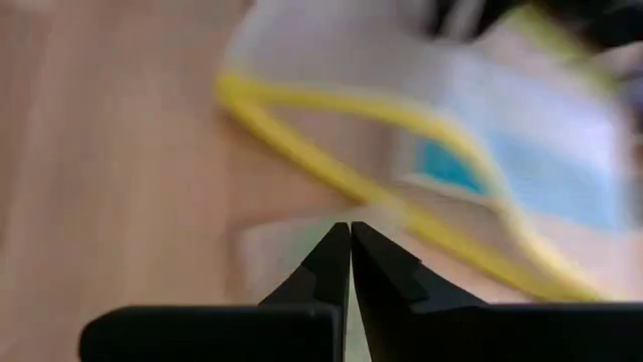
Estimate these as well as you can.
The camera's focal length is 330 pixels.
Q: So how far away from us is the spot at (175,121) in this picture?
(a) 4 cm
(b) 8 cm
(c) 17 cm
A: c
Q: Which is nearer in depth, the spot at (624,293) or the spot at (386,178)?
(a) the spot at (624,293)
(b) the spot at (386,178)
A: b
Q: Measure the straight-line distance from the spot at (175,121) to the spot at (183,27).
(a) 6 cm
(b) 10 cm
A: a
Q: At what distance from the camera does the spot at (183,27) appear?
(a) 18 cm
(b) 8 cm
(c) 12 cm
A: a
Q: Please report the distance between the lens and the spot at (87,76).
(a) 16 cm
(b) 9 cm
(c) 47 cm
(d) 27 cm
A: a
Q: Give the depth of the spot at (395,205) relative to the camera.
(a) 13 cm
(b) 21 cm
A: b
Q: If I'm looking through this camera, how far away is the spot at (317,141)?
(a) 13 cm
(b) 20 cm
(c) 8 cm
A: b
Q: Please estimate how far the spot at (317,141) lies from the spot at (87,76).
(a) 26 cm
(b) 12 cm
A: b
